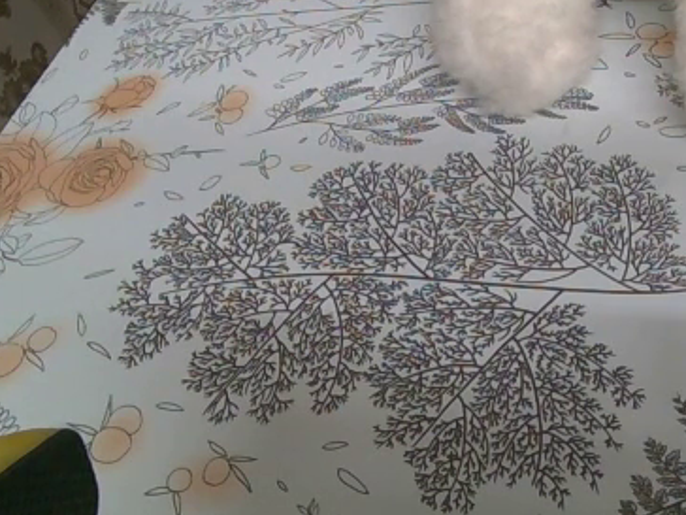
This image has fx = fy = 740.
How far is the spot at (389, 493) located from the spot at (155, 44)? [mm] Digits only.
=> 205
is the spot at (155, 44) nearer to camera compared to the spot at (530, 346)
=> No.
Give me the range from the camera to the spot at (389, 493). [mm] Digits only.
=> 166
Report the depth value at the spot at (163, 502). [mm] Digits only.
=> 181
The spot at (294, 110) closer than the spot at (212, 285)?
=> No.
